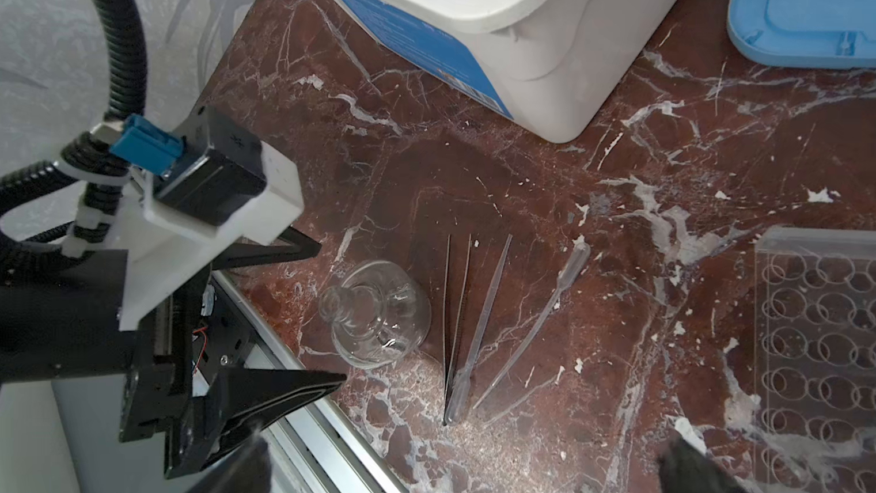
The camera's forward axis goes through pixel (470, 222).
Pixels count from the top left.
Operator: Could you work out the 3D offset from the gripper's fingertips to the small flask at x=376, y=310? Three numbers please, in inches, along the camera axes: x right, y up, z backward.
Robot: (-2.3, -0.1, -7.4)
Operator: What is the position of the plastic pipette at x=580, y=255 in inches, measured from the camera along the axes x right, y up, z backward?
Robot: (3.4, -0.6, -11.2)
